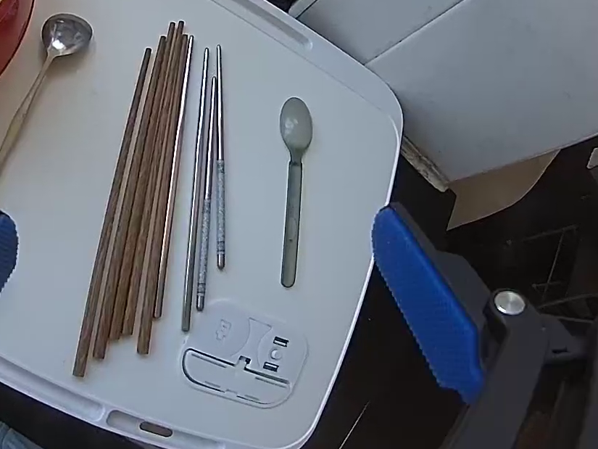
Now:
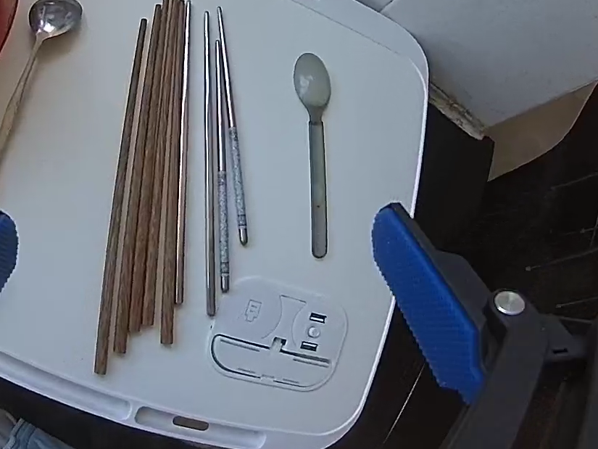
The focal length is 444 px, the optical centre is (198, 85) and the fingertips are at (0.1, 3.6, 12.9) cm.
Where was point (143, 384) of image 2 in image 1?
[116, 390]
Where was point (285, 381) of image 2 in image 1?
[246, 397]
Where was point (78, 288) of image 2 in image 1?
[64, 295]
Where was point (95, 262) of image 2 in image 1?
[82, 272]
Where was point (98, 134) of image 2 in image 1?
[95, 153]
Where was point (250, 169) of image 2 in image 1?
[232, 200]
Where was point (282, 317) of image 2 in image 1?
[249, 338]
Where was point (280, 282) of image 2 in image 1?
[249, 306]
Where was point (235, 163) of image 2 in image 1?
[219, 193]
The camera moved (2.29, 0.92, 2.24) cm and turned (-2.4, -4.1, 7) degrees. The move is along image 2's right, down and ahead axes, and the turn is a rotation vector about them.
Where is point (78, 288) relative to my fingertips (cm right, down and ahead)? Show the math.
In image 1: (64, 295)
Lens distortion: noticeable, but triangulation still works here
With the camera's turn undone = (64, 295) rotated by (2.4, 4.1, -7) degrees = (124, 282)
Disparity in x = 124 − 78 = 46 px
Pixels from centre = 124 − 198 = -74 px
Depth = (focal length × move right − pixels from centre × move ahead) / disparity = (444 × 2.29 − (-74) × 2.24) / 46 = (1016.76 − (-165.76)) / 46 = 1182.52 / 46 = 25.7 cm
Right of the camera ≈ -7.6 cm
Down from the camera ≈ 13.0 cm
Offset = (right, down, depth) − fingertips = (-7.6, 13.0, 25.7) − (0.1, 3.6, 12.9) = (-7.7, 9.4, 12.8) cm
If I closed now, would that point be between the fingertips? no
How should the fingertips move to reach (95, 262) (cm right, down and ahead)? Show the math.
In image 1: (82, 272)
Lens distortion: noticeable, but triangulation still works here
With the camera's turn undone = (82, 272) rotated by (2.4, 4.1, -7) degrees = (139, 258)
Disparity in x = 139 − 95 = 44 px
Pixels from centre = 139 − 198 = -59 px
Depth = (focal length × move right − pixels from centre × move ahead) / disparity = (444 × 2.29 − (-59) × 2.24) / 44 = (1016.76 − (-132.16)) / 44 = 1148.92 / 44 = 26.1 cm
Right of the camera ≈ -6.5 cm
Down from the camera ≈ 11.2 cm
Offset = (right, down, depth) − fingertips = (-6.5, 11.2, 26.1) − (0.1, 3.6, 12.9) = (-6.6, 7.6, 13.2) cm
If I closed now, would that point be between the fingertips? no
